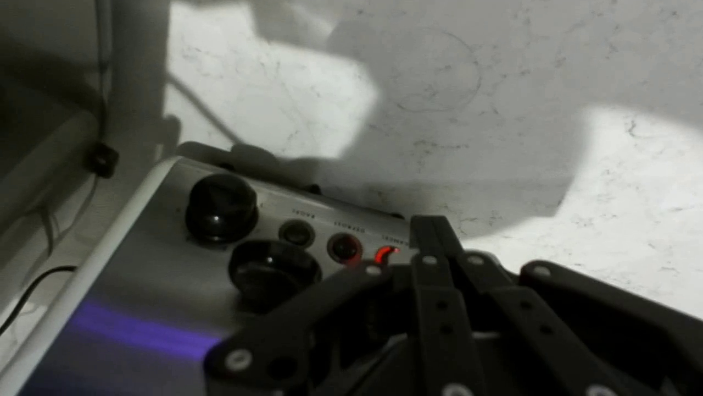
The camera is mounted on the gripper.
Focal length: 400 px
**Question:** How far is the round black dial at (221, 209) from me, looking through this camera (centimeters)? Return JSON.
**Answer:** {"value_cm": 16.2}

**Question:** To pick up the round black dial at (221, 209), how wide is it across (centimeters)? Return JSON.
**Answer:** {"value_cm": 2.9}

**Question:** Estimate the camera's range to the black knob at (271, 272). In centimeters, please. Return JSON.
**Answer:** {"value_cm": 13.9}

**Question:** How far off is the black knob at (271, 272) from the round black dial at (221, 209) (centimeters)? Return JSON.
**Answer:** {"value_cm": 4.0}

